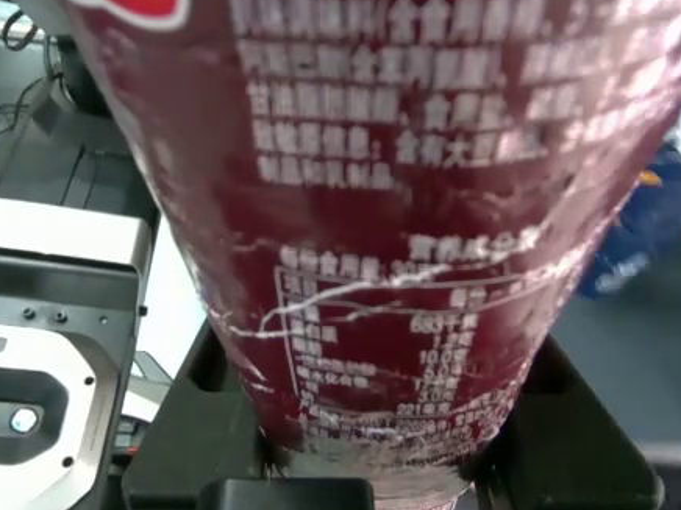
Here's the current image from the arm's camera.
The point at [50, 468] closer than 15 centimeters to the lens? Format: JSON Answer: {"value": false}
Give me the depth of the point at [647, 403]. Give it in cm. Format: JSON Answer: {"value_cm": 28.9}
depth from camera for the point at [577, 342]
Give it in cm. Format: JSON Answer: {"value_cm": 30.0}
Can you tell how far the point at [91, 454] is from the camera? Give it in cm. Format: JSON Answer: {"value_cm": 32.8}
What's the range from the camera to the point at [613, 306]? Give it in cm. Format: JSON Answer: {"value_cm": 32.0}
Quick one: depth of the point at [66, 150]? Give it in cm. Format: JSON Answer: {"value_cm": 43.8}
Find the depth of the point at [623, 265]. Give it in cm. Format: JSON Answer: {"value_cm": 28.4}
